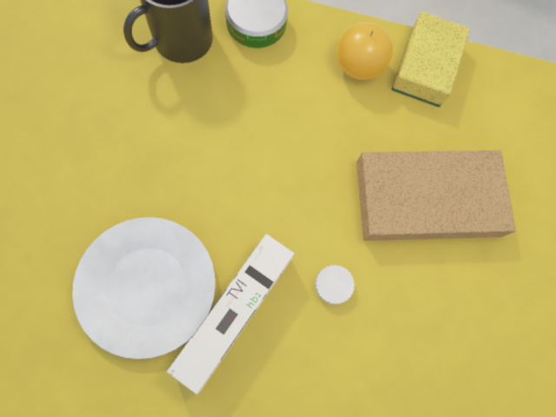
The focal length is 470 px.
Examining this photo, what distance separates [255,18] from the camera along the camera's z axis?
2.043 feet

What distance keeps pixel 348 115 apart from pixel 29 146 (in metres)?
0.415

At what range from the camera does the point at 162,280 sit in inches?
21.82

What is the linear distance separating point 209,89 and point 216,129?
61mm

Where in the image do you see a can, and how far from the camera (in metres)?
(256, 21), 0.622 metres

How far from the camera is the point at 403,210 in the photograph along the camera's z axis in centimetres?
56.3

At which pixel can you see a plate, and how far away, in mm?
(143, 287), 551 mm

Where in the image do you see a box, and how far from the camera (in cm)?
[433,195], 57.1 cm

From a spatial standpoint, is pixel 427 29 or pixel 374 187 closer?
pixel 374 187

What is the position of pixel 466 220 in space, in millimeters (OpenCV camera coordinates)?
(227, 14, 564)

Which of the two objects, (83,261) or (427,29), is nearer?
(83,261)

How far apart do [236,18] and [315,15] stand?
0.402 feet

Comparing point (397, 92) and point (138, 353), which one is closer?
point (138, 353)

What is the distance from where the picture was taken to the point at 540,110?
65.0cm

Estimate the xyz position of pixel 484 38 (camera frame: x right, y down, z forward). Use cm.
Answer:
(66.6, -54.9, 151.1)

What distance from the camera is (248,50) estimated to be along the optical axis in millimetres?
649

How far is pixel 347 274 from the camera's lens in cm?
55.9

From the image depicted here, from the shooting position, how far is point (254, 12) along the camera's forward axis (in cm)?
62.5

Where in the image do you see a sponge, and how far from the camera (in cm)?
[431,59], 61.8 cm

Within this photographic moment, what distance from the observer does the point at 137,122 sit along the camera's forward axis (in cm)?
61.1

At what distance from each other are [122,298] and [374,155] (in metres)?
0.348
